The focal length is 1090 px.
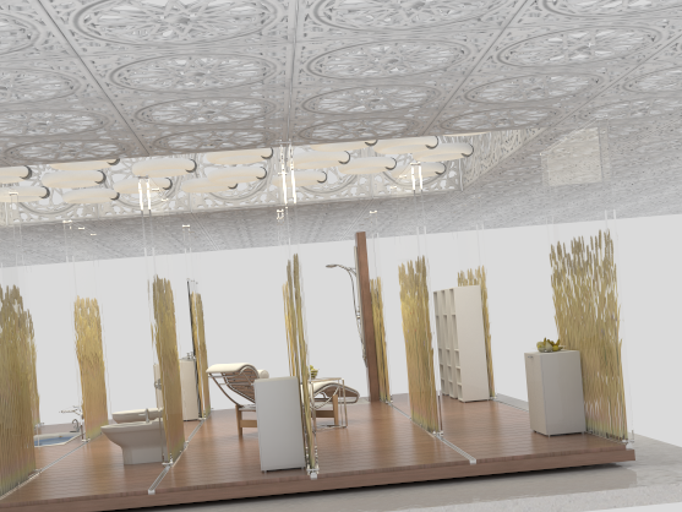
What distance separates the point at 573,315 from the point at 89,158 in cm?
453

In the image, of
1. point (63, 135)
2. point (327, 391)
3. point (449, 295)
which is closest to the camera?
point (63, 135)

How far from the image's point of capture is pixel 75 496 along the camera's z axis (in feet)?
26.9

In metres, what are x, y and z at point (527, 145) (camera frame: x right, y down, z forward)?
(1.90, -1.13, 11.21)

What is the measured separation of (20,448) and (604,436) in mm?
4952

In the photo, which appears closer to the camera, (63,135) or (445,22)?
(445,22)

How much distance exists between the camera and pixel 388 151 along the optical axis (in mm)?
12300

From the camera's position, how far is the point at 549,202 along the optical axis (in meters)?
10.2

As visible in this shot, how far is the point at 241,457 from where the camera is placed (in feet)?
32.2

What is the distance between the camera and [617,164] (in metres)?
13.4

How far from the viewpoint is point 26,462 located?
9387mm

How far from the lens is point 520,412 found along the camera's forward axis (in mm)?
11869

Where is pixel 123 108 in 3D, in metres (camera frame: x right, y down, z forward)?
(-1.54, -1.04, 7.77)

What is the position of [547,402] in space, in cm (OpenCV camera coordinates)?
(182, 128, 945)

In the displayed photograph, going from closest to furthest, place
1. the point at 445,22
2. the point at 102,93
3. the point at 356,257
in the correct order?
the point at 445,22 < the point at 102,93 < the point at 356,257

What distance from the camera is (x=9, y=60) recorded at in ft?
20.5

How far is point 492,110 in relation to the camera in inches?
357

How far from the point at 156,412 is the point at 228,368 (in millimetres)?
1014

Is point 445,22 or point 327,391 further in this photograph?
point 327,391

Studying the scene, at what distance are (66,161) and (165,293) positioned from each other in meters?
1.55

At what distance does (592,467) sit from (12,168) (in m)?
6.78

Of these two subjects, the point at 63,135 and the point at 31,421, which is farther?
the point at 31,421

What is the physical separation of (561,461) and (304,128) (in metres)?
3.43
